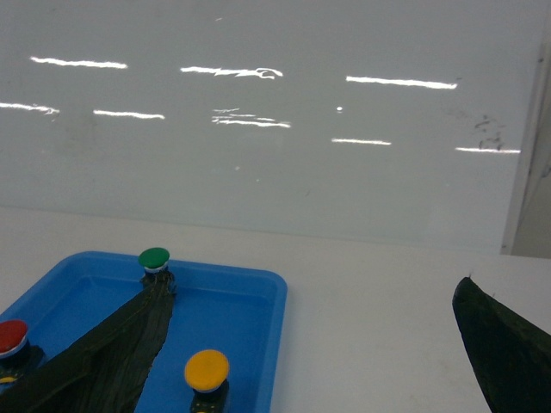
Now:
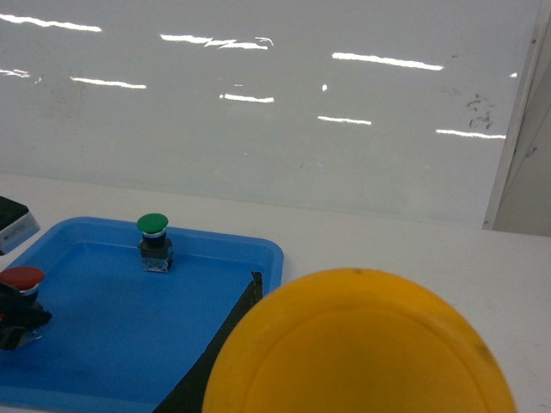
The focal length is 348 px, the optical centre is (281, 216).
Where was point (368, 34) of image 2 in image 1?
[369, 61]
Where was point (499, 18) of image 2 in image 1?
[503, 39]
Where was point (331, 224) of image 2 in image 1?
[339, 253]
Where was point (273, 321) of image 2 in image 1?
moved
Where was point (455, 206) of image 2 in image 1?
[470, 231]
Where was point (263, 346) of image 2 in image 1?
moved
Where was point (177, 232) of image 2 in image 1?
[182, 265]
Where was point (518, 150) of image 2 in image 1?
[534, 170]
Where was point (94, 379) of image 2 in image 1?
out of view
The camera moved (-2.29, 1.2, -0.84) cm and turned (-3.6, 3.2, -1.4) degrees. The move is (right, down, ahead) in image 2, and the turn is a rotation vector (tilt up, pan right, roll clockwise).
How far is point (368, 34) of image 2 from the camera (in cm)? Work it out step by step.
In image 1: (369, 61)
Lens distortion: small
Without the rotation = (369, 61) rotated by (3.6, -3.2, 1.4) degrees = (355, 38)
Shift in x = 355 - 368 = -13 px
Pixels from centre = 355 - 281 = 74 px
Depth = (focal length · move right - pixels from centre · move ahead) / shift = (348 · (-2.29) - 74 · (-0.84)) / (-13) = (-796.92 - (-62.16)) / (-13) = -734.76 / (-13) = 56.5 cm
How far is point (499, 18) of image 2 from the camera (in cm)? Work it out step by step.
In image 1: (503, 39)
Lens distortion: small
Without the rotation = (503, 39) rotated by (3.6, -3.2, 1.4) degrees = (488, 23)
Shift in x = 488 - 499 = -11 px
Pixels from centre = 488 - 281 = 207 px
Depth = (focal length · move right - pixels from centre · move ahead) / shift = (348 · (-2.29) - 207 · (-0.84)) / (-11) = (-796.92 - (-173.88)) / (-11) = -623.04 / (-11) = 56.6 cm
